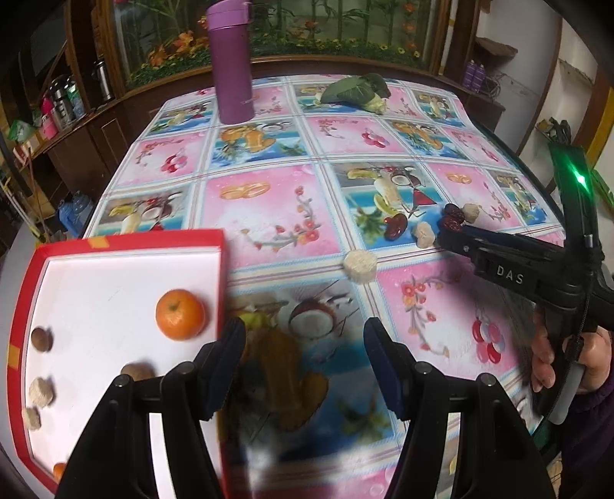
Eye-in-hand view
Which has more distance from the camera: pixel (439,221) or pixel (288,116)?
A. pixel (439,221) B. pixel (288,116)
B
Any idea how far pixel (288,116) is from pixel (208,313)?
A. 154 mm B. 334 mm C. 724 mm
B
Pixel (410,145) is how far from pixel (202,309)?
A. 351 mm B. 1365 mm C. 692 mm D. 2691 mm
A
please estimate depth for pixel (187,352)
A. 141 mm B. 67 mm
A
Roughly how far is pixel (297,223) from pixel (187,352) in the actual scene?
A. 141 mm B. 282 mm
A
